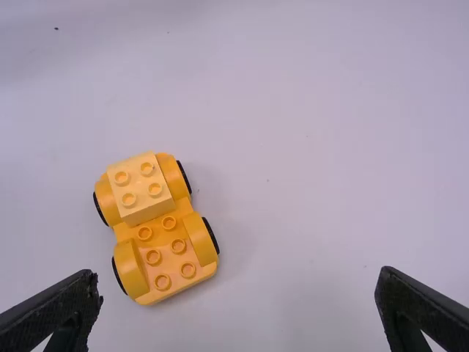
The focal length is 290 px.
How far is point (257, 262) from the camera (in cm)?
19.3
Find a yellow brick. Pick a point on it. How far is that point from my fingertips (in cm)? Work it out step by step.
Where the fingertips would meet: pixel (237, 284), depth ≈ 9.5 cm
Yellow brick: pixel (141, 190), depth ≈ 17.4 cm
Forward = object depth - fingertip depth = 17.4 - 9.5 = 7.9 cm
Right of the fingertips ≈ -5.8 cm
Down from the fingertips ≈ -2.8 cm
Straight-line distance = √(forward² + right² + down²) = √(7.9² + (-5.8)² + (-2.8)²) = 10.2 cm
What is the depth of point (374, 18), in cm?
33.0
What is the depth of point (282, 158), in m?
0.23
